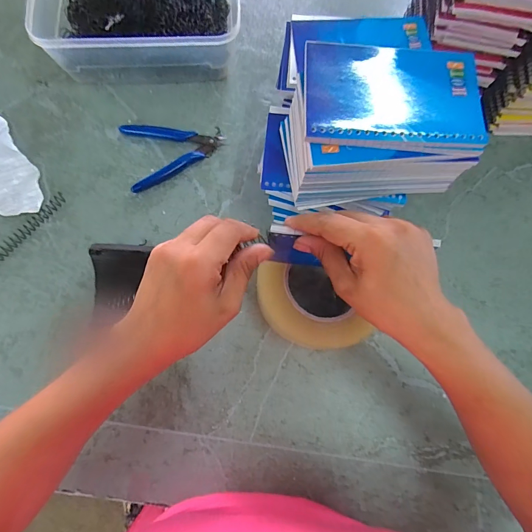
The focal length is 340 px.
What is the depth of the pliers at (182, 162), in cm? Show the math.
Edge pixels: (118, 131), (220, 131)
True size across the line of sight ≈ 12.2 cm
Size in the image = 220 − 118 = 102 px
Distance = focal length × true size ÷ size in the image = 340 × 12.2 ÷ 102 = 40.7 cm
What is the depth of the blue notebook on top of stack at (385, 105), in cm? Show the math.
Edge pixels: (303, 92), (481, 105)
True size across the line of sight ≈ 13.5 cm
Size in the image = √((481 − 303)² + (105 − 92)²) = 178 px
Distance = focal length × true size ÷ size in the image = 340 × 13.5 ÷ 178 = 25.8 cm
